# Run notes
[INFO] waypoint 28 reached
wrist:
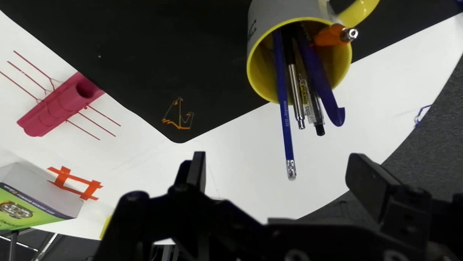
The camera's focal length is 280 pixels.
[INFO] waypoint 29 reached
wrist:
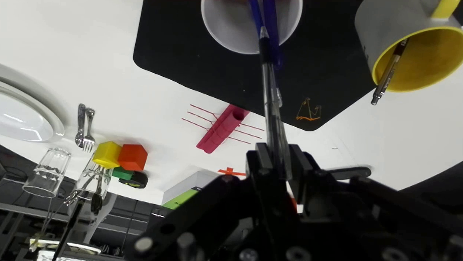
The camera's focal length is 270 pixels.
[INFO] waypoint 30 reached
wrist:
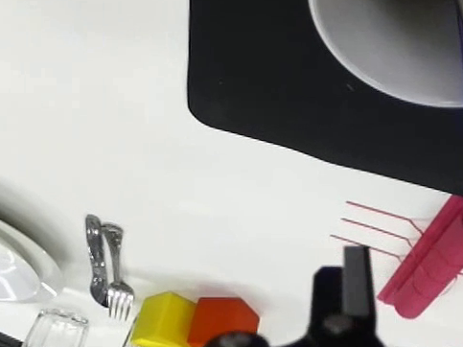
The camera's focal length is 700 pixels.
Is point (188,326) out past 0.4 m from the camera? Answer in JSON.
{"value": true}

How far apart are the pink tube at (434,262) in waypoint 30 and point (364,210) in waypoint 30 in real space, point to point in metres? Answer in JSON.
{"value_m": 0.067}

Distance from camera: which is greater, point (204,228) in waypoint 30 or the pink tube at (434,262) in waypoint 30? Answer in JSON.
{"value": "point (204,228) in waypoint 30"}

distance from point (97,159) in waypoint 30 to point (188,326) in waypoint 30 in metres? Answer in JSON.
{"value_m": 0.241}

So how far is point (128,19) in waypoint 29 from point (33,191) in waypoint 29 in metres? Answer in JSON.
{"value_m": 0.581}

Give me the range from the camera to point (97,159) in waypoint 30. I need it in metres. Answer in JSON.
{"value_m": 0.541}

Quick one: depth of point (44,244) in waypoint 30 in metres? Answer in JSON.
{"value_m": 0.696}

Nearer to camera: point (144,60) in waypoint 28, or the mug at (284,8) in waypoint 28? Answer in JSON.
{"value": "mug at (284,8) in waypoint 28"}

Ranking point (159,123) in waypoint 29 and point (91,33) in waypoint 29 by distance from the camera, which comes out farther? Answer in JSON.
{"value": "point (159,123) in waypoint 29"}

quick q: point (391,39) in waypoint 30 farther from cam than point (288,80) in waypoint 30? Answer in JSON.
{"value": false}

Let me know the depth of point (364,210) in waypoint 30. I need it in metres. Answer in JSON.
{"value_m": 0.503}

